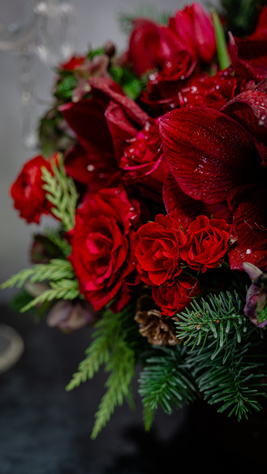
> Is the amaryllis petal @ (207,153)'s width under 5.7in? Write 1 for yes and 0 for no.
1
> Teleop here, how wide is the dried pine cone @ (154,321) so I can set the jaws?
1.0in.
